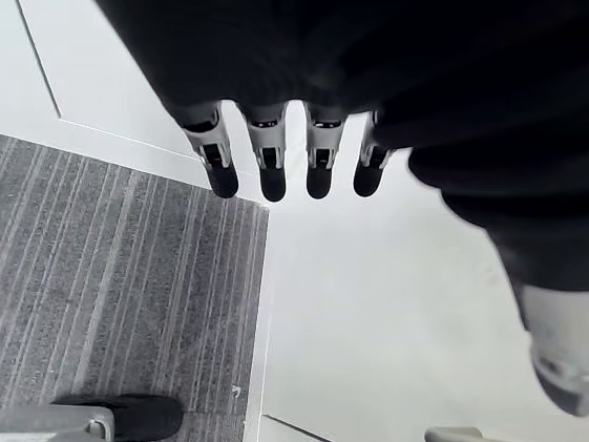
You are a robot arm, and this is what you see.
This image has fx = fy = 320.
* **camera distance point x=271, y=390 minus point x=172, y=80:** 16 inches
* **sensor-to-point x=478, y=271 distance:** 7 inches
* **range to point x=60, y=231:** 23 inches
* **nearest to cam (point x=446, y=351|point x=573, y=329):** point x=573, y=329
